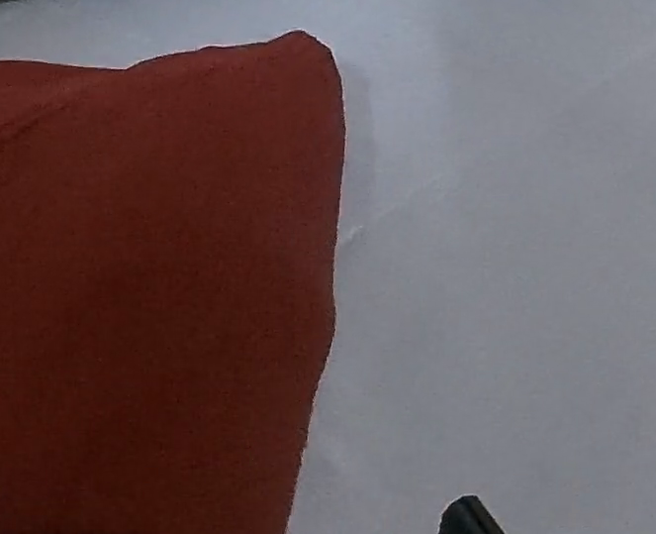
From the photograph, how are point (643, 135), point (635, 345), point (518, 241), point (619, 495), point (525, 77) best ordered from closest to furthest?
1. point (619, 495)
2. point (635, 345)
3. point (518, 241)
4. point (643, 135)
5. point (525, 77)

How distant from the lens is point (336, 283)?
0.815 ft

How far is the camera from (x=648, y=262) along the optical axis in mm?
253

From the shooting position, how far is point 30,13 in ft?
1.812

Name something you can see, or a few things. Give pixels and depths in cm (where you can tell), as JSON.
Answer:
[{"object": "pale blue sheet", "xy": [652, 302], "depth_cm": 23.7}, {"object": "red garment", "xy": [68, 342]}]

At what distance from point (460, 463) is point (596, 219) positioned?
0.147 m

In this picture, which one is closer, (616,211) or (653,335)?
(653,335)

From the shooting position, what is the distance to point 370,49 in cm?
40.5

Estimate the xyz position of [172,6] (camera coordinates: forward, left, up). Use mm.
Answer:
(504, 129, 238)

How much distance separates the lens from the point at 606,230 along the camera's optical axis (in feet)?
0.878

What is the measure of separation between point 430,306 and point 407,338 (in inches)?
0.73

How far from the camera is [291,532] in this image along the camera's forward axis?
0.174 m

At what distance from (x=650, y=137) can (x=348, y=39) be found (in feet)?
0.706

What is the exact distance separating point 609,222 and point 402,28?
230 millimetres

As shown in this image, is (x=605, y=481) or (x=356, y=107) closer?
(x=605, y=481)

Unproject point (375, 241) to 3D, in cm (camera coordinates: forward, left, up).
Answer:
(26.5, -2.1, 1.1)

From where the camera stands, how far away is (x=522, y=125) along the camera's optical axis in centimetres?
33.2

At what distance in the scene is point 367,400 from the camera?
20.9cm
